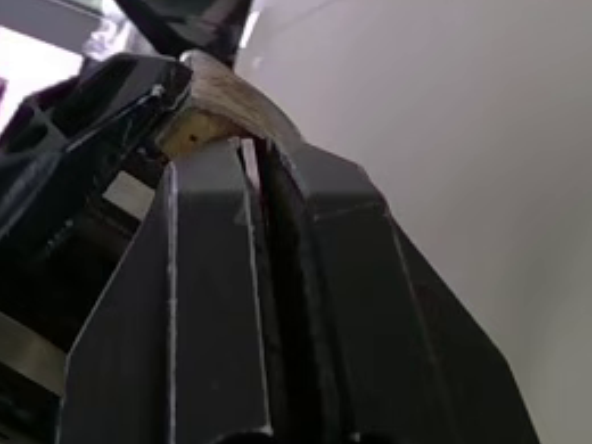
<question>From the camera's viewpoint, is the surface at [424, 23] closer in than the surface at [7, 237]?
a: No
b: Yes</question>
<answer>a: No</answer>
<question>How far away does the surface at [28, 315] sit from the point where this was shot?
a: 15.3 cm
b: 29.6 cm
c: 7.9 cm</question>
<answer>a: 15.3 cm</answer>
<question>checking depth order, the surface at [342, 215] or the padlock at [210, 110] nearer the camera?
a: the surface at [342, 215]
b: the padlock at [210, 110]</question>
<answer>a: the surface at [342, 215]</answer>
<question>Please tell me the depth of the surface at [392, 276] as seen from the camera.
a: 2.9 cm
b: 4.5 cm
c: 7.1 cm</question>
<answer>c: 7.1 cm</answer>
